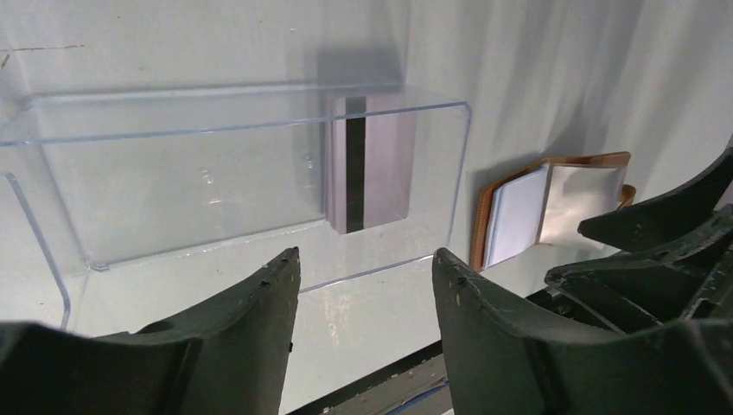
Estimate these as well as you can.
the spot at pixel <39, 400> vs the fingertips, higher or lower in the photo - Lower.
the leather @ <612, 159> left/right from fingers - Right: 217 mm.
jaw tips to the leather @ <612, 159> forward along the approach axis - 161 mm.
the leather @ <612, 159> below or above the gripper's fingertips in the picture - Above.
